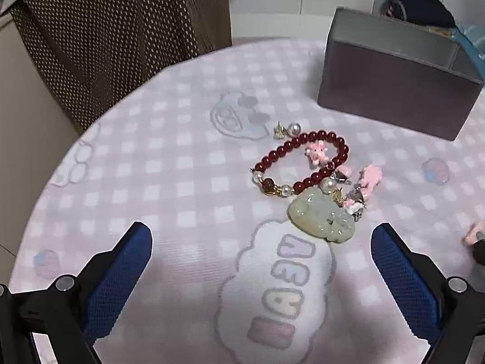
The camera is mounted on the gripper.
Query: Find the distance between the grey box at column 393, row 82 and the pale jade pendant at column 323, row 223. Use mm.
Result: 128 mm
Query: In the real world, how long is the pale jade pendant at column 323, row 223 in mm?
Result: 44 mm
